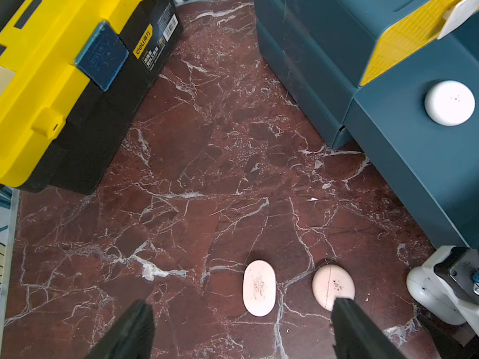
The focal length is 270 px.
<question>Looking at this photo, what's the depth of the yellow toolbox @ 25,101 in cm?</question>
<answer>29.1 cm</answer>
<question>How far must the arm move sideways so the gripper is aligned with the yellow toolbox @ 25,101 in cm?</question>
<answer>23.2 cm to the left</answer>
